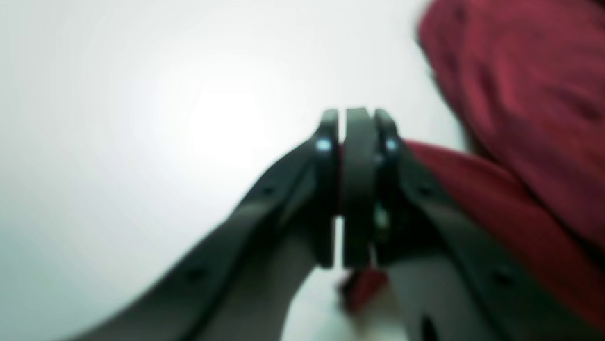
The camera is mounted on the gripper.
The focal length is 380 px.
What depth would a depth sensor at the camera report for the shirt at <590, 111>? 21cm
Straight-line distance, the spot at <46, 26> to the shirt at <590, 111>? 32cm
Need depth of the spot at <546, 193> from the camera. 19cm
Could you work out the distance between the spot at <23, 15> and the spot at <138, 129>? 9cm
